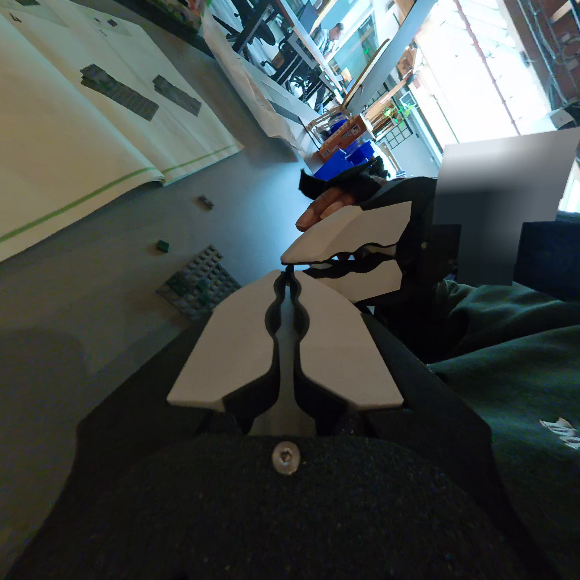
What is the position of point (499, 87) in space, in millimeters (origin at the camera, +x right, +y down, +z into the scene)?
(3524, -3397, 4088)

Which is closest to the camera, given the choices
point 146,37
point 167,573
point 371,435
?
point 167,573

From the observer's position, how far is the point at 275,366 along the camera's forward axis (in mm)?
74

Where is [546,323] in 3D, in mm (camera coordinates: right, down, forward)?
(259, 34, 245)

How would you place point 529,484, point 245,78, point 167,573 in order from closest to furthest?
point 167,573
point 529,484
point 245,78

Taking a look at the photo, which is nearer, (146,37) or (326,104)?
(146,37)

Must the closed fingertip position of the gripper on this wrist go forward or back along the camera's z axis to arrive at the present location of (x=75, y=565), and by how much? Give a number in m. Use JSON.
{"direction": "back", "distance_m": 0.107}

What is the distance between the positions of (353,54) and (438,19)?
1.509 m

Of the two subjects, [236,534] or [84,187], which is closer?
[236,534]

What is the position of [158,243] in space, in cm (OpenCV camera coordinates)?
(-10.1, -3.5, 18.6)

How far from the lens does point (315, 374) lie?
2.79 inches

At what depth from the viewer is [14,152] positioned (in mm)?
130

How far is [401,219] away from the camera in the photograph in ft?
0.530

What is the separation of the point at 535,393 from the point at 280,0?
3500 mm

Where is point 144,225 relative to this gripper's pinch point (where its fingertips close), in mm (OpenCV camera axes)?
(-110, -41, 42)

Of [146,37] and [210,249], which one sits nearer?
[210,249]

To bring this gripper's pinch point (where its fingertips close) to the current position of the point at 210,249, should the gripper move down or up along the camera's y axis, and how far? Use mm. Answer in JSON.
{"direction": "up", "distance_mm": 26}

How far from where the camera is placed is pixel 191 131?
0.284 m

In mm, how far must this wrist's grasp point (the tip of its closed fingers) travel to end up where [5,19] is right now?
245

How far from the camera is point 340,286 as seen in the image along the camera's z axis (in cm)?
15.8

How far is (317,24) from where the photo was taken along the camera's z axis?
3.993 meters

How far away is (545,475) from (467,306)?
210mm

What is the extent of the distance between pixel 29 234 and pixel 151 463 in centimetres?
14.6

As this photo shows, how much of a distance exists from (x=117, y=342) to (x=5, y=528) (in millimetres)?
77

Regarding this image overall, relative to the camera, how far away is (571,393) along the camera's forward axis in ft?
0.588

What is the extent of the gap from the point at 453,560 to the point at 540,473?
7.06 inches

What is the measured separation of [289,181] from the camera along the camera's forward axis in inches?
18.32
